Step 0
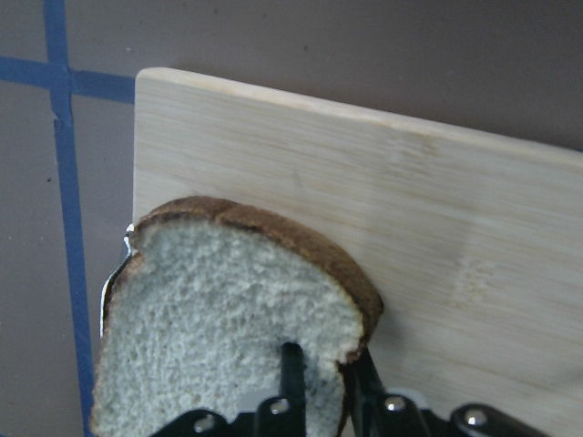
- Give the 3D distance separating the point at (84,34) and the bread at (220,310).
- Best guess: 11.5 centimeters.
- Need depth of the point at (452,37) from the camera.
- 12.3 centimeters from the camera.
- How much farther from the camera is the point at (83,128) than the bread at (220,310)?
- Just about 2.8 centimeters.
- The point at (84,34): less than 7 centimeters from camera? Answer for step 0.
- no
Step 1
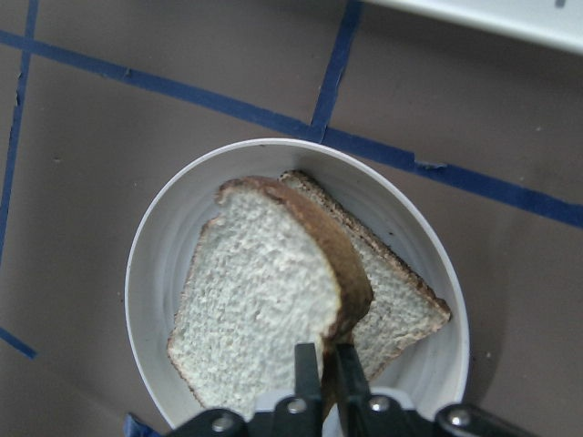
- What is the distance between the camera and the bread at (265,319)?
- Roughly 19.1 centimeters from the viewpoint.
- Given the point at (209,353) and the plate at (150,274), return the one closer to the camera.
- It looks like the point at (209,353) is nearer.
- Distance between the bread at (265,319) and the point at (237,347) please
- The distance is about 2.3 centimeters.
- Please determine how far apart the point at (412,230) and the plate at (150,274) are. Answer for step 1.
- 16.4 centimeters or so.
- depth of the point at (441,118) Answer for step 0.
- Close to 13.1 centimeters.
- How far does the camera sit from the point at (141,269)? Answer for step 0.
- The depth is 14.8 centimeters.
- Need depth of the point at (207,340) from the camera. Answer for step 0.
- I'd say 15.0 centimeters.
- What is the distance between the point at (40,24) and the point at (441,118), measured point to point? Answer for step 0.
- roughly 15.5 centimeters
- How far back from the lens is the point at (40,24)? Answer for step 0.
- About 16.2 centimeters.
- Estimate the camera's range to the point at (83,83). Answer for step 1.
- The depth is 30.0 centimeters.
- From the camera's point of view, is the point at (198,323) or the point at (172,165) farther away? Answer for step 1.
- My answer is the point at (172,165).
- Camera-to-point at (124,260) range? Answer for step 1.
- Looks like 30.0 centimeters.
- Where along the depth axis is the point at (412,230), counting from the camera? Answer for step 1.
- Looks like 21.0 centimeters.
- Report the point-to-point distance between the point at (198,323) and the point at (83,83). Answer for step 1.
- Best guess: 20.0 centimeters.
